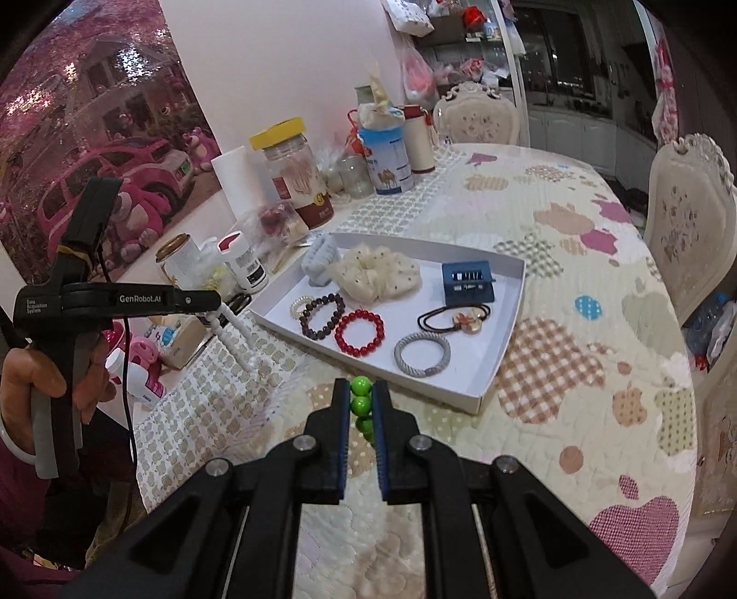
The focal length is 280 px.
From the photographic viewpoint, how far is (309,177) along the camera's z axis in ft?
1.793

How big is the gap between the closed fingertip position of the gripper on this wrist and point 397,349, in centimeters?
17.6

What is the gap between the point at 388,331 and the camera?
0.330 meters

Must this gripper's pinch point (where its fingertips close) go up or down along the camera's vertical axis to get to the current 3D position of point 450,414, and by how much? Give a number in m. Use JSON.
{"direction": "down", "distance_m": 0.055}

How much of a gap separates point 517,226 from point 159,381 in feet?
2.241

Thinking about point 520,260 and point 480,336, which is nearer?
point 480,336

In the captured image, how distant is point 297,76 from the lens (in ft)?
1.954

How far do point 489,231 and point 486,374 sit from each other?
0.281m

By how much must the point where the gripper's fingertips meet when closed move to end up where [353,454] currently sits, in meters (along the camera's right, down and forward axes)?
(-0.003, 0.092, 0.110)

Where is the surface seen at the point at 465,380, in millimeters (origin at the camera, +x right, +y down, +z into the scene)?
(108, 64, 257)

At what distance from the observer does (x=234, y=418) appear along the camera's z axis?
0.996ft

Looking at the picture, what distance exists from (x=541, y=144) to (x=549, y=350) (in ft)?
10.611

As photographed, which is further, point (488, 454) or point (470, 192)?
point (470, 192)

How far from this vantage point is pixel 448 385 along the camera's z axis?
260 millimetres

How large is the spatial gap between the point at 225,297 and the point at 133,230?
237mm

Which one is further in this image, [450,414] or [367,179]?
[367,179]

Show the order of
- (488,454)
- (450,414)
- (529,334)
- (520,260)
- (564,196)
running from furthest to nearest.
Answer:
(564,196) → (520,260) → (529,334) → (450,414) → (488,454)

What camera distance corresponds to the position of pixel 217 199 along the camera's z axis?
539mm

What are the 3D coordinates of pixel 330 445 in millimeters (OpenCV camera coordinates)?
(-7, 38, 76)

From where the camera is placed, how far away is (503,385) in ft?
0.792

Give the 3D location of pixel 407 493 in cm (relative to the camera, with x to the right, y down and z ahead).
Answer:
(1.4, 4.7, 6.2)

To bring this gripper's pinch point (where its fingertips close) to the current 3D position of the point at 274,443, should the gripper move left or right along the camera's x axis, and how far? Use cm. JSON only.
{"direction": "left", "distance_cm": 8.6}

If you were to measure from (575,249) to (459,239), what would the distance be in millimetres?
201

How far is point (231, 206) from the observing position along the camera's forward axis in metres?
0.557

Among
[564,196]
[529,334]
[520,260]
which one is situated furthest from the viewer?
[564,196]

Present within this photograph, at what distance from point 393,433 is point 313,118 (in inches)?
35.10

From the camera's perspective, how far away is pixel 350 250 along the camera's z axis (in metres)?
0.424
